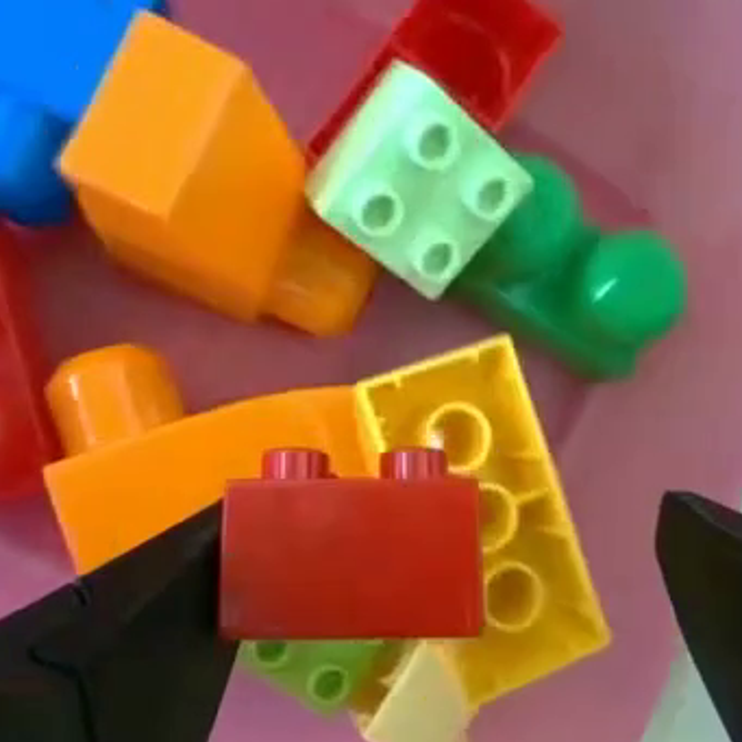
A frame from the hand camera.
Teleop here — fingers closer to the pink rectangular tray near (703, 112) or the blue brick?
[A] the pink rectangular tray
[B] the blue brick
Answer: [B] the blue brick
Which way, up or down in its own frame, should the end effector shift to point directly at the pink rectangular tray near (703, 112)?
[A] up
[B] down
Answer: [A] up
